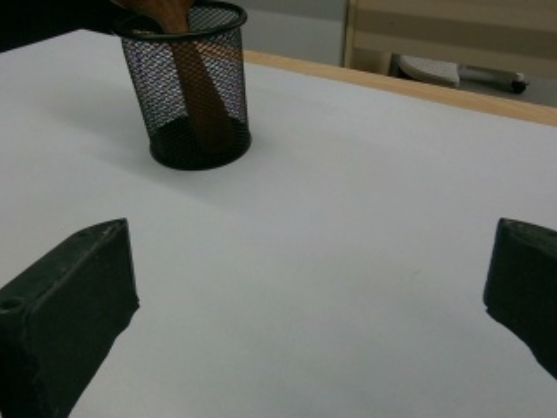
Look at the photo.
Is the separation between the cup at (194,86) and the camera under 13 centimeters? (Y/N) N
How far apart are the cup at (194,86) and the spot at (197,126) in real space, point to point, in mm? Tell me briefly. A string stretched from the cup at (194,86) to the spot at (197,126) would measure 29 millimeters.
